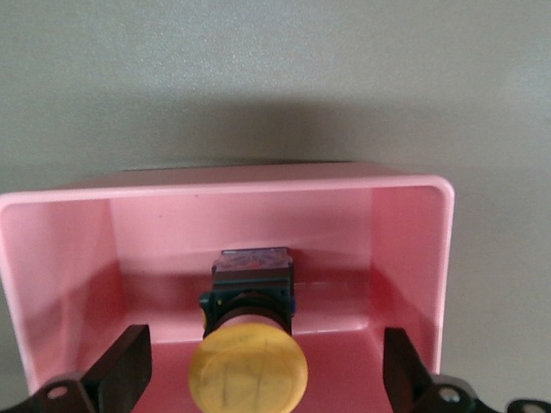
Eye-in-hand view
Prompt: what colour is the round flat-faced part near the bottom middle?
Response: it's yellow.

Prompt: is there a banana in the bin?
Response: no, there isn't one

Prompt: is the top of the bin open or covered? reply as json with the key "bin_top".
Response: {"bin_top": "open"}

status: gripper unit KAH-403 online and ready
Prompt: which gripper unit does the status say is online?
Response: the unit online is KAH-403.

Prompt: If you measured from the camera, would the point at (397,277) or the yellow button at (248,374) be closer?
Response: the yellow button at (248,374)

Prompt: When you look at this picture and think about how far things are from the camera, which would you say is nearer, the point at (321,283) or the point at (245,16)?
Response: the point at (245,16)

